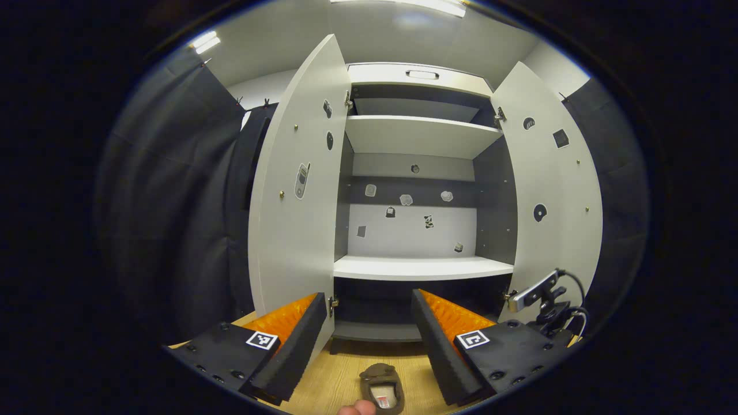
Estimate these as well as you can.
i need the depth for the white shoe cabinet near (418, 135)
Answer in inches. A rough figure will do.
About 25 in.
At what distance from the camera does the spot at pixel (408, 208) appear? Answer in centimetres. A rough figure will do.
About 80 cm.
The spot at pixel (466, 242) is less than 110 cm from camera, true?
Yes.
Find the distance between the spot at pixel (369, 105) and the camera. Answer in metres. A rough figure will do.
About 0.71 m.
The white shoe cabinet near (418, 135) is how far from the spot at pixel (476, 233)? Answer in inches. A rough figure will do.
About 22 in.
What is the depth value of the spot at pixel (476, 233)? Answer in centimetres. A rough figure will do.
About 74 cm.
